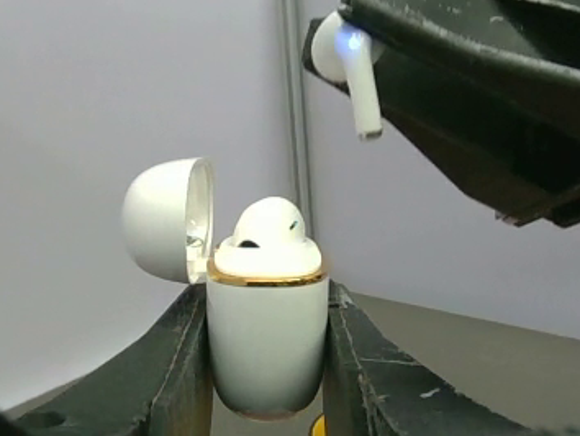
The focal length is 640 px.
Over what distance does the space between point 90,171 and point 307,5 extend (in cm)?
45.1

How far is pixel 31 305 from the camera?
2.539 ft

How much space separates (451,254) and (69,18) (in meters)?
0.622

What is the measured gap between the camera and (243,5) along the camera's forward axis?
38.97 inches

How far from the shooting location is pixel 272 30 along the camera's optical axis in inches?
41.08

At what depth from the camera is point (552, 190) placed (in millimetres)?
177

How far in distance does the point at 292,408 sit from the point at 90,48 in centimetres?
77.0

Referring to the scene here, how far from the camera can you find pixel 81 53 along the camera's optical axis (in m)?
0.791

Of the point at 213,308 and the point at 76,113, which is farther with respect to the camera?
the point at 76,113

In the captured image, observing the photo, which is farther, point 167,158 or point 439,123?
point 167,158

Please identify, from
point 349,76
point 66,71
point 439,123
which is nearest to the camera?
point 349,76

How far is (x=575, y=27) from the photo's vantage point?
155 mm

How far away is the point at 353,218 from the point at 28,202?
0.521m

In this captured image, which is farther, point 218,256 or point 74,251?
point 74,251

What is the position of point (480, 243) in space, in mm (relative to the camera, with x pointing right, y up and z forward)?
(273, -36, 928)

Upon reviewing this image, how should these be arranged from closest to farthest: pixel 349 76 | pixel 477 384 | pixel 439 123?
pixel 349 76 < pixel 439 123 < pixel 477 384

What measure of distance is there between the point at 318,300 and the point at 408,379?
3.0 cm

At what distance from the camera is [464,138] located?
0.548 feet

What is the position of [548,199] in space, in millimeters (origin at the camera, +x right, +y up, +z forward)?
(72, 5, 180)

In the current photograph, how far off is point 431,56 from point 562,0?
0.046m

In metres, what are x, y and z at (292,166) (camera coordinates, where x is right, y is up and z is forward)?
(0.003, 0.089, 1.107)

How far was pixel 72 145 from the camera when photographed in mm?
796

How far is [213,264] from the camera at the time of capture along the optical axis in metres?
0.116
